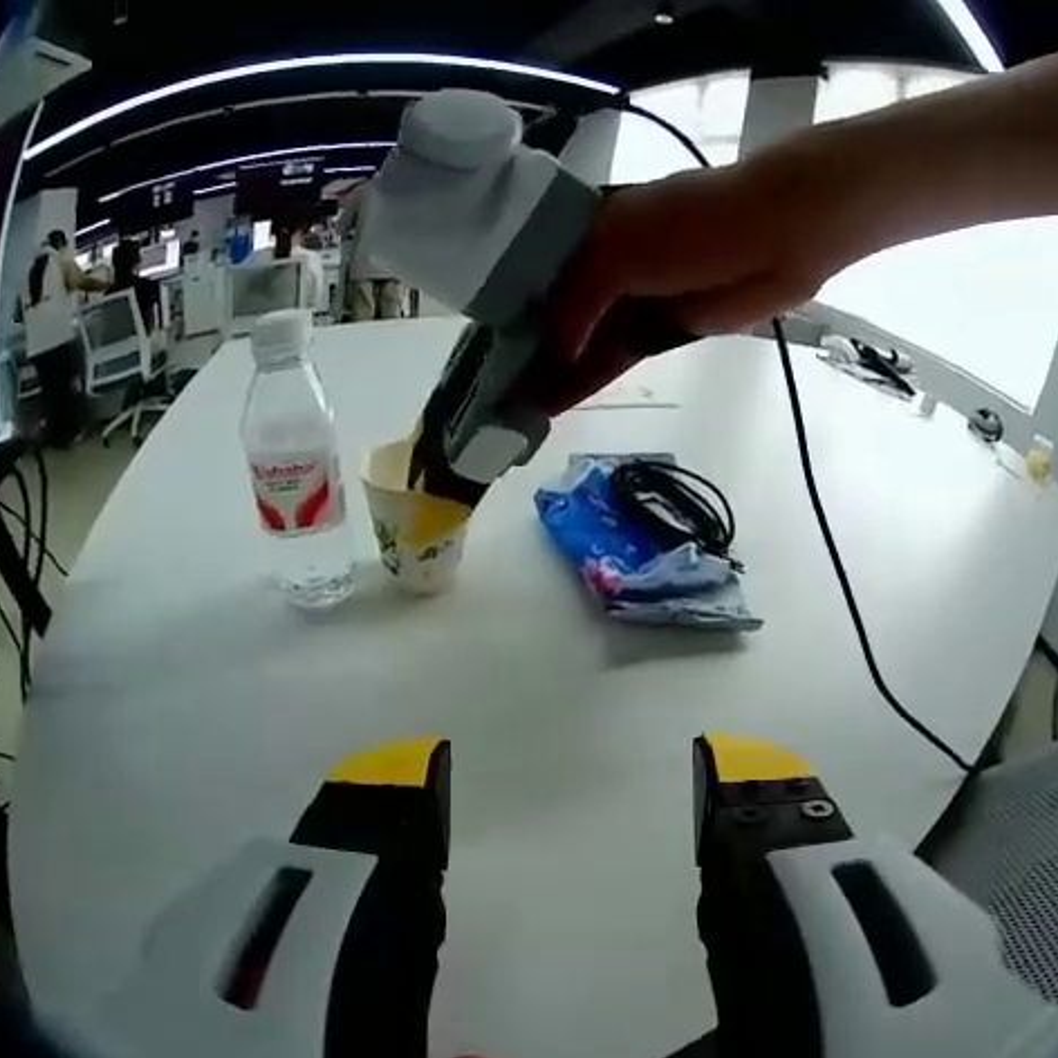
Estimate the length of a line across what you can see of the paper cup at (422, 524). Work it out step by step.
Actual size ≈ 9.7 cm
Endpoints: (401, 442), (440, 589)
Size in pixels = √((440 - 401)² + (589 - 442)²) = 152 px
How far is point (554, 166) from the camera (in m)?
0.12
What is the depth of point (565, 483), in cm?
39.9
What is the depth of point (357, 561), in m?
0.31
